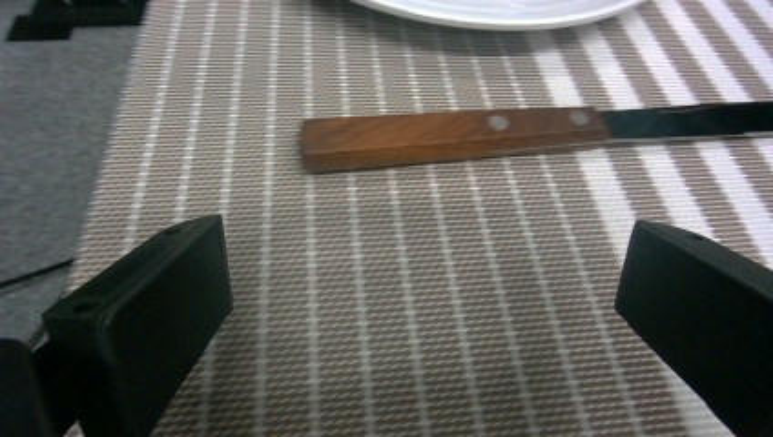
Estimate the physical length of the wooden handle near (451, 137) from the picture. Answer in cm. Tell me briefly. Looks like 10.3 cm.
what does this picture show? it shows a wooden-handled knife on a striped woven mat or cloth, near the edge of a white dish and between two black gripper fingers.
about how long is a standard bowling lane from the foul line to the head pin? it's 60 feet, or about 18.3 metres.
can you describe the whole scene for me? a knife with a brown wooden handle lies on a striped, woven-looking cloth or mat, with its dark blade pointing right. part of a white dish shows at the top, and there's a grey surface off to the left. two black gripper fingers come in from the left and right sides.
